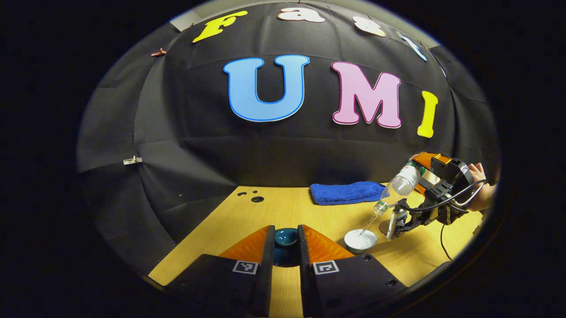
From the look of it, the teacup @ (360, 239) is 0.236 m from the camera.
The photo places the counter @ (283, 207) at a depth of 0.503 m.
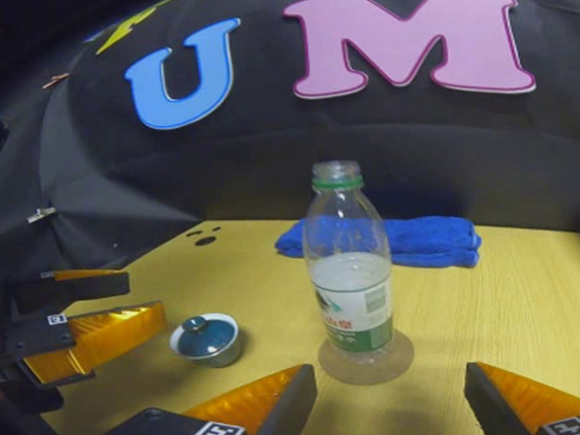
From the look of it, the folded blue towel @ (423, 240) is 0.409 m from the camera.
The photo places the dark blue knobbed lid @ (206, 337) at a depth of 0.281 m.
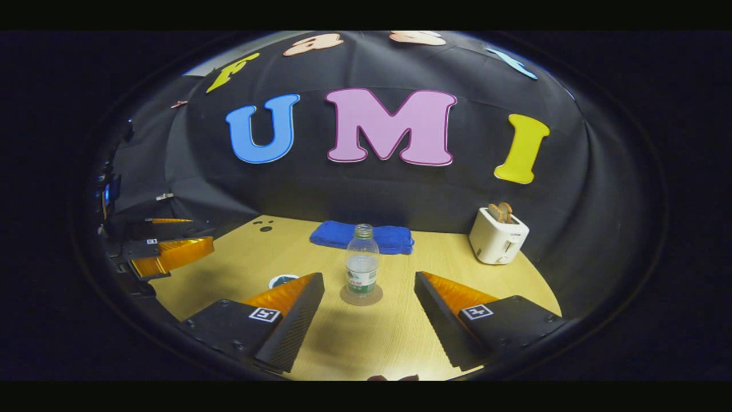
From the look of it, the white toaster @ (498, 238) is 0.440 m from the camera.
The photo places the point at (485, 119) at a depth of 0.451 m.
